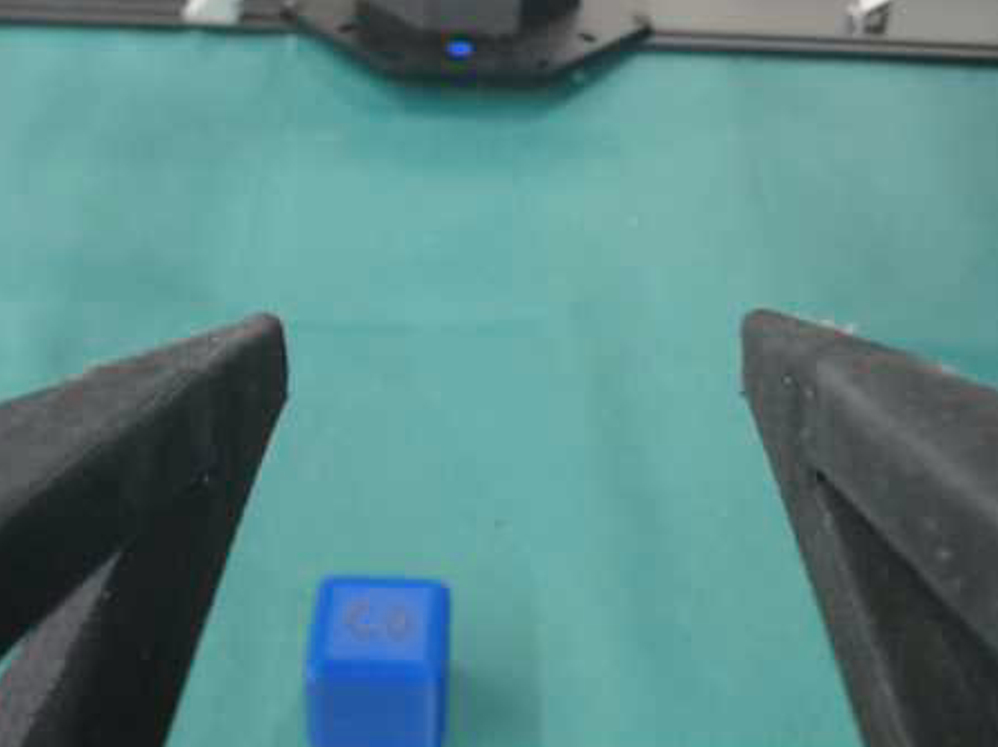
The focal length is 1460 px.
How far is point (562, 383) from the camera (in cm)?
56.0
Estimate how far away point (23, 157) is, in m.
0.649
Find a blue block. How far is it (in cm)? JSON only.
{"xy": [377, 667], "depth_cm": 41.3}
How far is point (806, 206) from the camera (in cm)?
66.6
